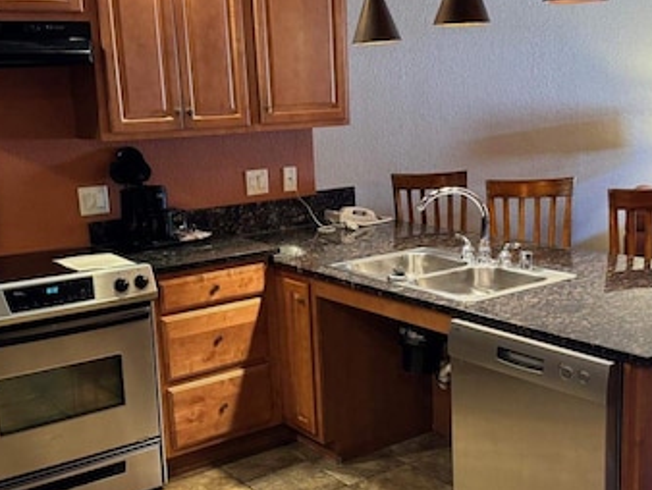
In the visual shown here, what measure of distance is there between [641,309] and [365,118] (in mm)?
2126

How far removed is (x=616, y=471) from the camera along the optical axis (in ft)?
7.01

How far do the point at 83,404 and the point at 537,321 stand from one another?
1.65 metres

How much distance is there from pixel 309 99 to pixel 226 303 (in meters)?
0.95

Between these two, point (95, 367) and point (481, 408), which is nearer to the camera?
point (481, 408)

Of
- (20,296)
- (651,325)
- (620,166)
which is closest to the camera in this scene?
(651,325)

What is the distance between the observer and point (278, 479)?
3316mm

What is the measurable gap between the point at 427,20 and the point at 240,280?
6.01ft

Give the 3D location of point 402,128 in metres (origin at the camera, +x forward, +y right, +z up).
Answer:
(4.37, 0.39, 0.59)

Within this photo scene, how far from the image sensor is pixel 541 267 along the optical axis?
9.86ft

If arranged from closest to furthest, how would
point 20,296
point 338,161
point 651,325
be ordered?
point 651,325 → point 20,296 → point 338,161

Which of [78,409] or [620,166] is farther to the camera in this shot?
[620,166]

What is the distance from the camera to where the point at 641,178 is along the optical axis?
18.5 feet

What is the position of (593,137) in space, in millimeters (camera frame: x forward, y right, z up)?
(5243, 1633, 651)

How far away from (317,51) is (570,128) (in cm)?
209

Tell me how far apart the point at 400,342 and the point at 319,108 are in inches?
41.4

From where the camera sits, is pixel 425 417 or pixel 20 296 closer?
pixel 20 296

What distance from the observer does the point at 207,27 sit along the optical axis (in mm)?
3376

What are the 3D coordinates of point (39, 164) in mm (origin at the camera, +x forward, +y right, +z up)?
(3424, -1128, 313)

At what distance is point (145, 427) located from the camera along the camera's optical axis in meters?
3.18

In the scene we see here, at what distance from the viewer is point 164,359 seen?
3219 mm

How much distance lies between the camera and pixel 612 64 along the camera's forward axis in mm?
5274

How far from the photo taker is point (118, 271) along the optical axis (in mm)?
2993
